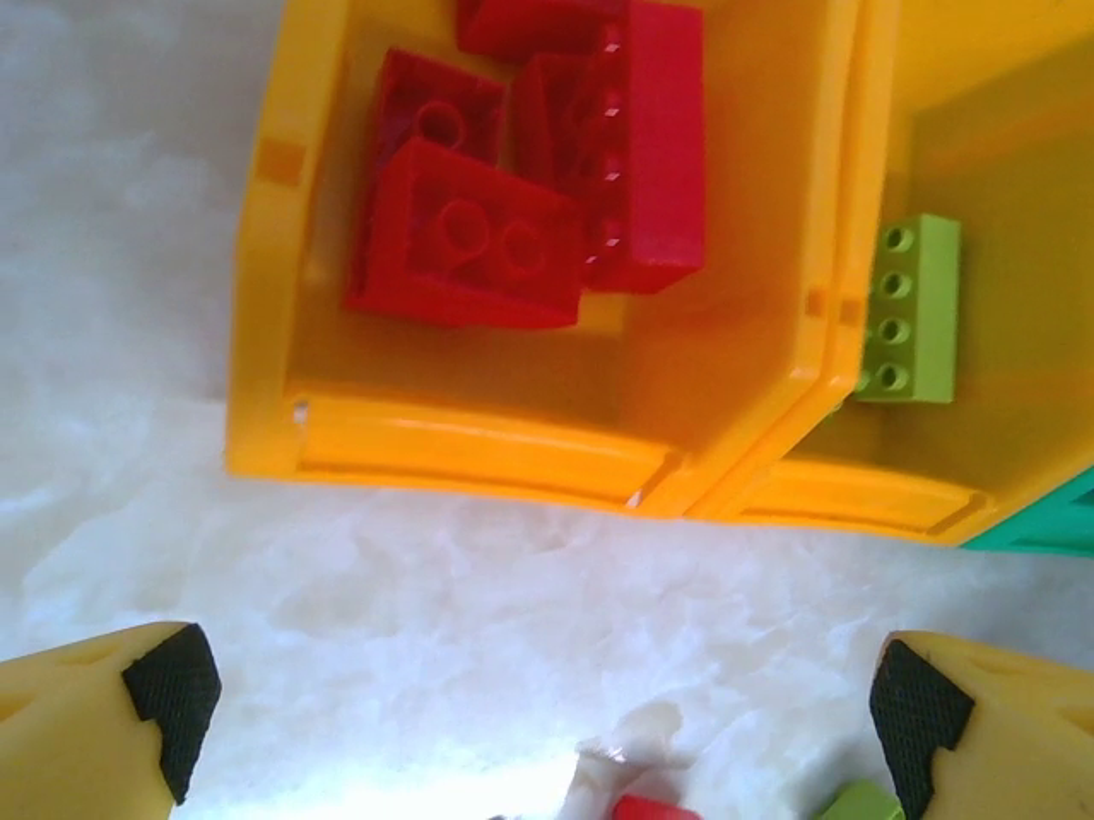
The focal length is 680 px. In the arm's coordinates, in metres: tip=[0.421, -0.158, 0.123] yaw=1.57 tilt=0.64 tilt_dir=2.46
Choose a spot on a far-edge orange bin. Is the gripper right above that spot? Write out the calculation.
Far-edge orange bin: at (513, 451)
Where the gripper would land: (381, 544)
Offset right in the image ≈ 0.023 m
Offset up in the image ≈ 0.027 m
Image right, in the arm's axes = (cos(yaw), sin(yaw)) = (cos(1.57), sin(1.57)) = (0.001, 1.000)
Image up, in the arm's axes = (-sin(yaw), cos(yaw)) = (-1.000, 0.001)
Move = offset right × image right + offset up × image up = 0.023 × (0.001, 1.000) + 0.027 × (-1.000, 0.001) = (-0.027, 0.023) m
Goal = tip + move = (0.421, -0.158) + (-0.027, 0.023) = (0.394, -0.135) m
Distance to move = √((-0.027)² + 0.023²) = 0.035 m
Lined up (within 0.02 m)? 0.035 ≥ 0.02, so no
